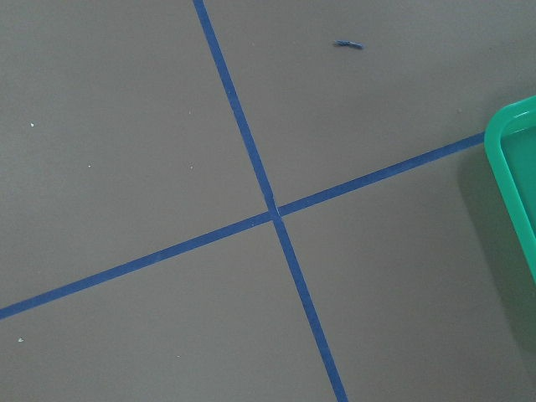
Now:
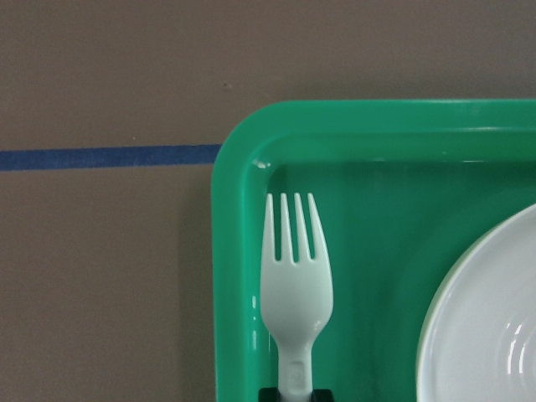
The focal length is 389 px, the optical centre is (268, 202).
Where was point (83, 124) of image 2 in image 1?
[397, 150]
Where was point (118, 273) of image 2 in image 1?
[438, 217]
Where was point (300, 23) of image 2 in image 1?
[484, 69]
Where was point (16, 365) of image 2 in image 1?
[403, 280]
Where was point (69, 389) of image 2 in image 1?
[433, 284]
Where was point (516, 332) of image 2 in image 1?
out of view
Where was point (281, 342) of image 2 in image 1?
out of view
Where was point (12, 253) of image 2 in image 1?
[383, 224]
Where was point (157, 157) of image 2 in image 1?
[438, 154]
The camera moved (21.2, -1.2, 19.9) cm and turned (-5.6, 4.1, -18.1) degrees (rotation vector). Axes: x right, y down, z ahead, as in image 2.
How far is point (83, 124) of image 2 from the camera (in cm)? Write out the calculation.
Match in image 1: (397, 150)
Lens distortion: small
Without the rotation = (397, 150) rotated by (5.6, -4.1, 18.1) degrees = (384, 151)
Disparity in x = 384 - 83 = 301 px
Pixels from centre = 384 - 268 = 116 px
Depth = (focal length * move right - pixels from centre * move ahead) / disparity = (389 * 21.2 - 116 * 19.9) / 301 = (8246.8 - 2308.4) / 301 = 5938.4 / 301 = 19.7 cm
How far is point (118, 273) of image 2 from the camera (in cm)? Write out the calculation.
Match in image 1: (438, 217)
Lens distortion: small
Without the rotation = (438, 217) rotated by (5.6, -4.1, 18.1) degrees = (399, 226)
Disparity in x = 399 - 118 = 281 px
Pixels from centre = 399 - 268 = 131 px
Depth = (focal length * move right - pixels from centre * move ahead) / disparity = (389 * 21.2 - 131 * 19.9) / 281 = (8246.8 - 2606.9) / 281 = 5639.9 / 281 = 20.1 cm
